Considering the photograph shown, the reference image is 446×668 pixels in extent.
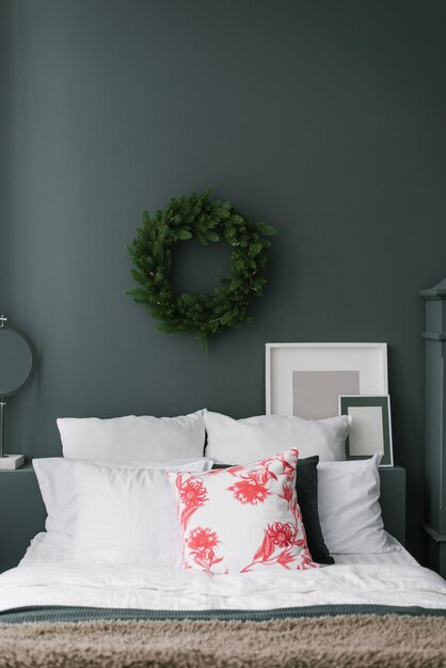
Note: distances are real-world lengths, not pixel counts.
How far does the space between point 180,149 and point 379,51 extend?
3.28ft

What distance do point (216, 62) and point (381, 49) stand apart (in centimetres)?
75

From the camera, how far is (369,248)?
364cm

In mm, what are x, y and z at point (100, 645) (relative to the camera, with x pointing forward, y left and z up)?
(1951, 296, -753)

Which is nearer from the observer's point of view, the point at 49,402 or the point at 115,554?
the point at 115,554

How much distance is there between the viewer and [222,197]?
358cm

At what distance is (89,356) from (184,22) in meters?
1.53

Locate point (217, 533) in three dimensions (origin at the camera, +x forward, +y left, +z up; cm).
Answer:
(270, 2, -67)

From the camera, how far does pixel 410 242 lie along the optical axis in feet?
12.0

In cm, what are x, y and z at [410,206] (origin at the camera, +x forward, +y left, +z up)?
(365, -85, 58)

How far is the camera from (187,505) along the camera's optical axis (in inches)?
109

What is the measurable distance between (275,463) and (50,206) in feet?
5.07

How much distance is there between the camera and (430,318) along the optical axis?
358cm

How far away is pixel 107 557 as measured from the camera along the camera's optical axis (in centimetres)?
277

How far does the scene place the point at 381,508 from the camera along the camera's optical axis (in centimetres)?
337

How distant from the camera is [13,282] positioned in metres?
3.53

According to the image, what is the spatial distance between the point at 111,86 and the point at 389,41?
1266 mm

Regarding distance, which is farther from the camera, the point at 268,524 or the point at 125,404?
the point at 125,404

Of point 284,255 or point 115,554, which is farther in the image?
point 284,255

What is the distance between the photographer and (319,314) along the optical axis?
3.62 meters

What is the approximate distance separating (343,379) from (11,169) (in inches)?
68.3
